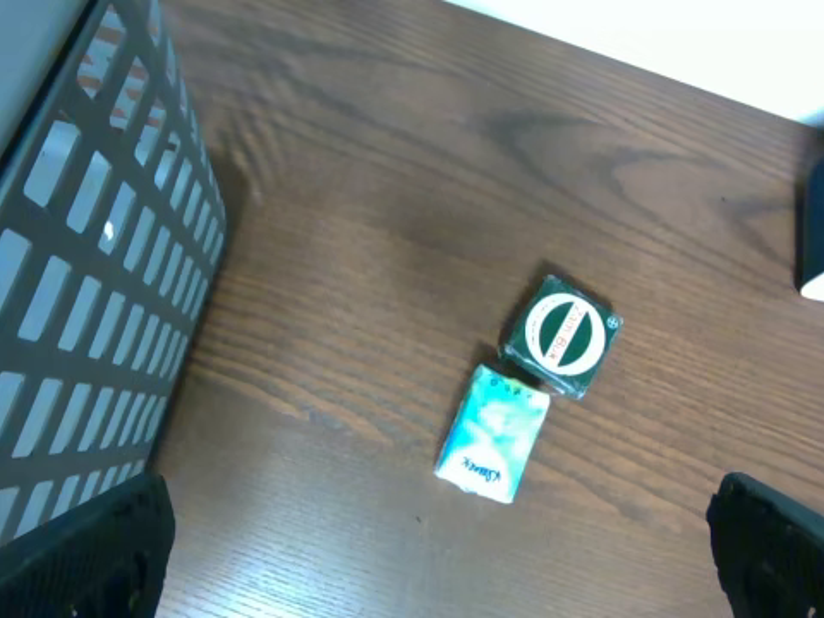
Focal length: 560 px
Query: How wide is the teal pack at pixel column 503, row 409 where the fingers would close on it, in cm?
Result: approx. 5.0 cm
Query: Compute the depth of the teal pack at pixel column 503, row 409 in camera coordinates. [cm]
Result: approx. 35.5 cm
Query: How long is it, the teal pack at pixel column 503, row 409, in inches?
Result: approx. 2.9 in
